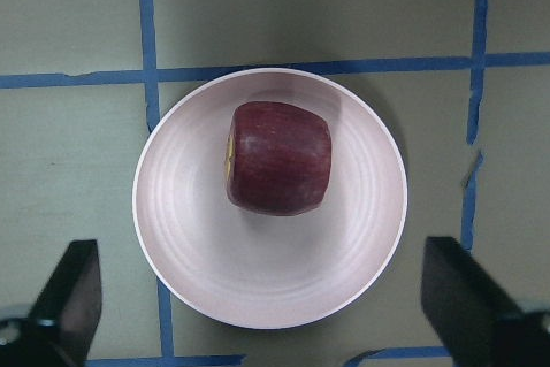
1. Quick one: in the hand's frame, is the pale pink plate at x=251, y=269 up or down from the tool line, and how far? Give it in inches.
It's 5.0 inches down.
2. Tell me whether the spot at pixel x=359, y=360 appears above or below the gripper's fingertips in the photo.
In the photo, the spot at pixel x=359, y=360 is below the gripper's fingertips.
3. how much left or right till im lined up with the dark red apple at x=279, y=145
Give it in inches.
Looks like 0.8 inches to the right.
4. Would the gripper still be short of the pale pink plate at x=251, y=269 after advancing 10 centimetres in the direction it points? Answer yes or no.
yes
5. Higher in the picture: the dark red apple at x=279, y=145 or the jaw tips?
The dark red apple at x=279, y=145 is higher in the picture.
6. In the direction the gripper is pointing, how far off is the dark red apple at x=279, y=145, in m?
I'd say 0.171 metres.
